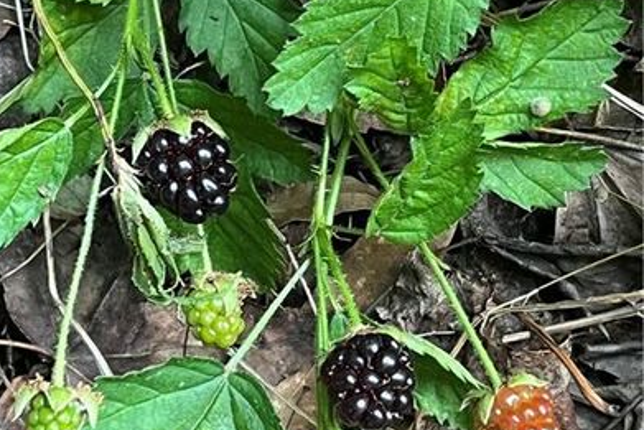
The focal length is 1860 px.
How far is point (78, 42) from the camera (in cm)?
31.8
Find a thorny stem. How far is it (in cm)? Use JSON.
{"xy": [438, 275], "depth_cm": 30.1}
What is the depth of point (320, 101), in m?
0.300
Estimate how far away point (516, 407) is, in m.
0.296
